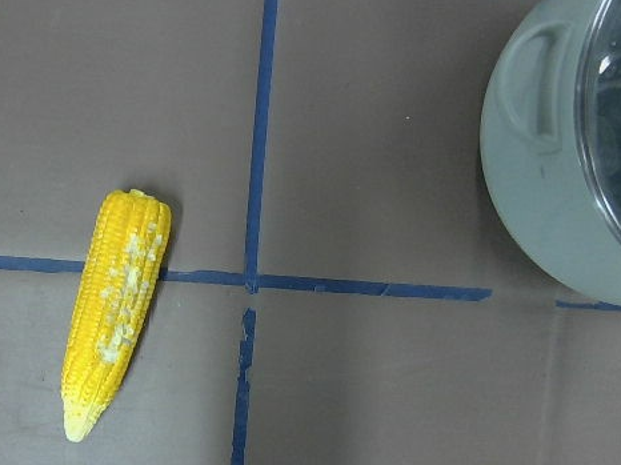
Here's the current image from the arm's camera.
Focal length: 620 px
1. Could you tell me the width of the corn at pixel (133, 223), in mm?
47 millimetres
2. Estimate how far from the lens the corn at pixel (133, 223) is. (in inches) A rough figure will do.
17 inches
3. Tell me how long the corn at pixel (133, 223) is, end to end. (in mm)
189 millimetres
